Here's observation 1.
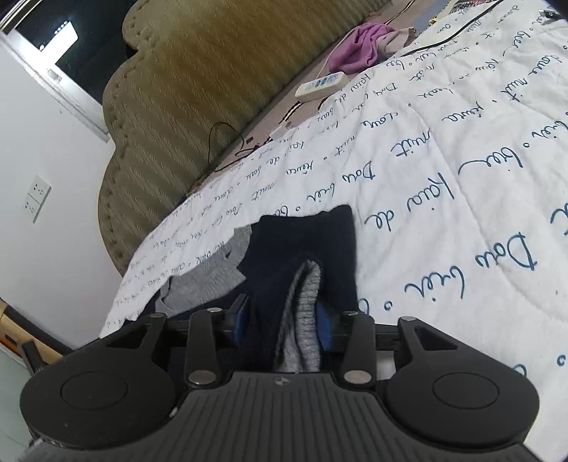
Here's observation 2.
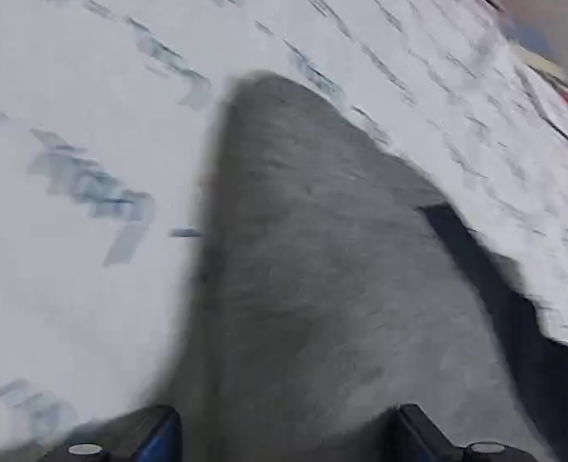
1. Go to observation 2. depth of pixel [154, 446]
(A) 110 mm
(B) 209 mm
(A) 110 mm
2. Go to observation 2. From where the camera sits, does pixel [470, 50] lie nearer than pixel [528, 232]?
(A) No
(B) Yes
(A) No
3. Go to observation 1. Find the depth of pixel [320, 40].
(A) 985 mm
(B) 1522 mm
(A) 985 mm
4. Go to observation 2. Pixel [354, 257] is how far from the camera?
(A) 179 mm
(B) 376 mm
(A) 179 mm
